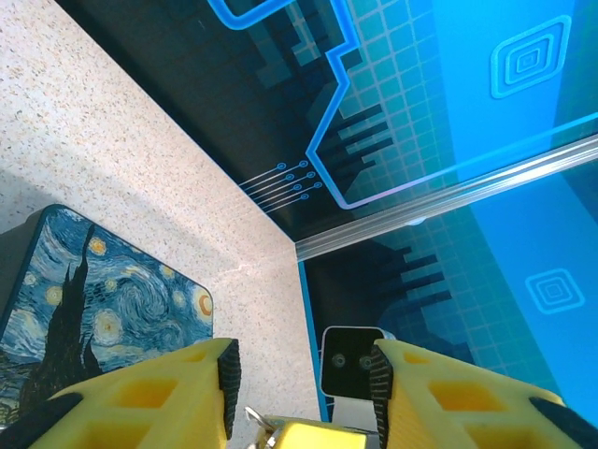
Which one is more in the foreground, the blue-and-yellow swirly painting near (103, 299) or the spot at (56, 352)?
the spot at (56, 352)
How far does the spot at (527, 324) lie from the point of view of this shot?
66.4 cm
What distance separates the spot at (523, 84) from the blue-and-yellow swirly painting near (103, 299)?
70.9 cm
